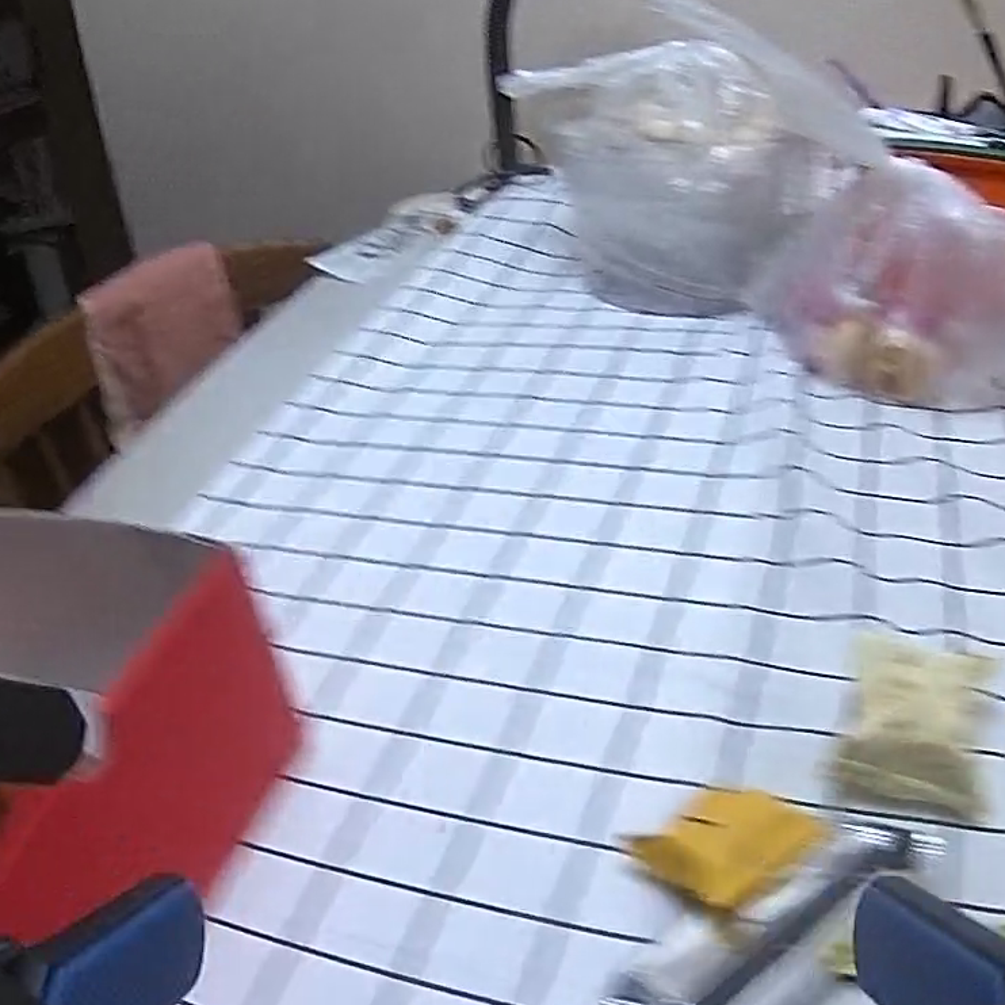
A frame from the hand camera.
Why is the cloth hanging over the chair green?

It's pink, not green.

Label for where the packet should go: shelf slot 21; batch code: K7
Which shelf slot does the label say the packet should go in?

Shelf slot 21

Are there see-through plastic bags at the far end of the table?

Yes, clear plastic bags with things inside are sitting there.

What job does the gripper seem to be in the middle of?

Perhaps sorting or picking up small packets

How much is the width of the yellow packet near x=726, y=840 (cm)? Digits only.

5.6

